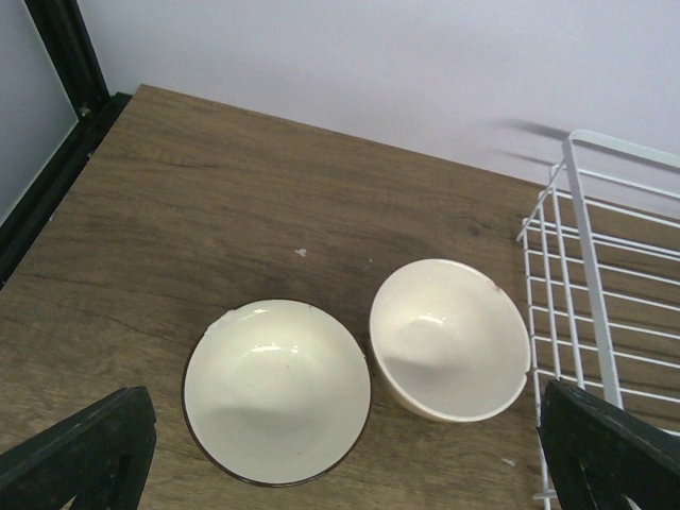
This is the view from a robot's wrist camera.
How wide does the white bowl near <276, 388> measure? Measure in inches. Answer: 4.4
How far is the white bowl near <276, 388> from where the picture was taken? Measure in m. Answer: 0.276
